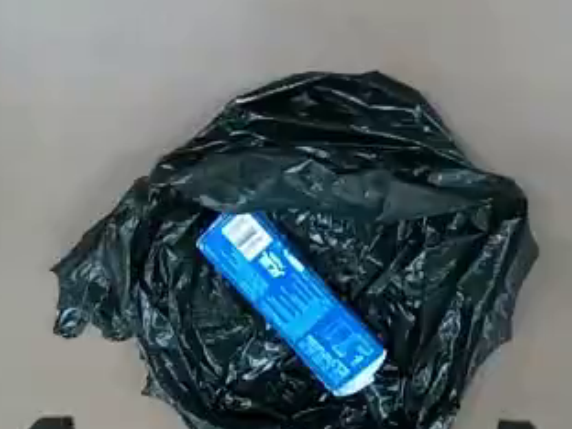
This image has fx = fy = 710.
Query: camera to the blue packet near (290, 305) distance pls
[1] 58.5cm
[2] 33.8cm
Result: 1
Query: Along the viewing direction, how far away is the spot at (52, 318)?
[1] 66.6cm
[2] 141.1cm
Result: 1
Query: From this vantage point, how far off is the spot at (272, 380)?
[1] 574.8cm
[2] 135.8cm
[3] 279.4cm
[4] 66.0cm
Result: 4
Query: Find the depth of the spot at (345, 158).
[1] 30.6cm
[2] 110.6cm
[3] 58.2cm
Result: 3
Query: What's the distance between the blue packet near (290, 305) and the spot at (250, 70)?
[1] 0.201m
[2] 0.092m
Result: 1
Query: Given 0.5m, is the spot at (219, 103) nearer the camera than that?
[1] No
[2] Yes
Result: 1
